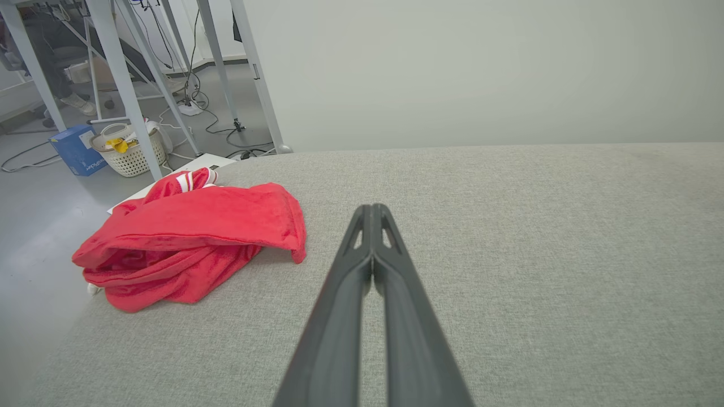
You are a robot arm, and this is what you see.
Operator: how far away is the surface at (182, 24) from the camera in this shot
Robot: 206.2 cm
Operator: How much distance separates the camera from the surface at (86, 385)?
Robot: 19.3 cm
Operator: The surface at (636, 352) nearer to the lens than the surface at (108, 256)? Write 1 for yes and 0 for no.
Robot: 1
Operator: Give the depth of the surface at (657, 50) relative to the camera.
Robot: 46.4 cm
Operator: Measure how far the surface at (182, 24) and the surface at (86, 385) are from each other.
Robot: 264.5 cm
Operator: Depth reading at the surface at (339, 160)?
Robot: 41.6 cm
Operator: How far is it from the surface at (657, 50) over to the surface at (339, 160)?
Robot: 60.6 cm
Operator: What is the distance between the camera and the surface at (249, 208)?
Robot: 26.5 cm
